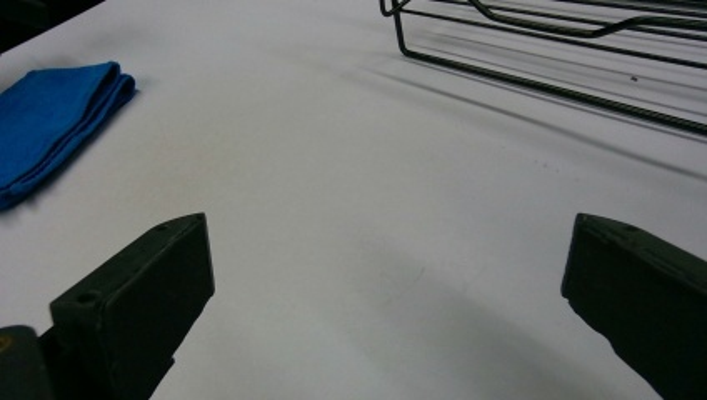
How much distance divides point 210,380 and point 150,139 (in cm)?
19.1

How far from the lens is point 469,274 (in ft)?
0.488

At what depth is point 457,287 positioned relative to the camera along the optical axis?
0.146 metres

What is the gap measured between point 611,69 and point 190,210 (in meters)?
0.252

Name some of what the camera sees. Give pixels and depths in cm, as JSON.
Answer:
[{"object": "rack", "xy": [542, 50], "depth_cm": 22.7}, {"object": "cloth", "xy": [50, 125], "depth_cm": 28.8}]

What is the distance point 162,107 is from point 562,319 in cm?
30.4

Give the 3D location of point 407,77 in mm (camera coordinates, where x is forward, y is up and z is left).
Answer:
(241, 81, -36)

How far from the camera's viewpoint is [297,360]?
0.468 feet

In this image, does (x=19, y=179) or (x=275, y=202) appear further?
(x=19, y=179)

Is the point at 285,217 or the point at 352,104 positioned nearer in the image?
the point at 285,217

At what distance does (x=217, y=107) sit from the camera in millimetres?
271

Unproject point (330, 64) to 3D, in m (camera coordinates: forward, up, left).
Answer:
(0.273, 0.102, 0.016)

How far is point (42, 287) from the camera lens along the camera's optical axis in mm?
198

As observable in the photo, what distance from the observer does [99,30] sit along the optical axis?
17.46 inches

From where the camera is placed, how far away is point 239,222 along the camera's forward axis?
0.638ft

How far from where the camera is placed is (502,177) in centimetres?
17.4

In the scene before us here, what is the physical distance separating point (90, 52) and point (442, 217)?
0.447m

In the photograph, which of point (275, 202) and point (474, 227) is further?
point (275, 202)
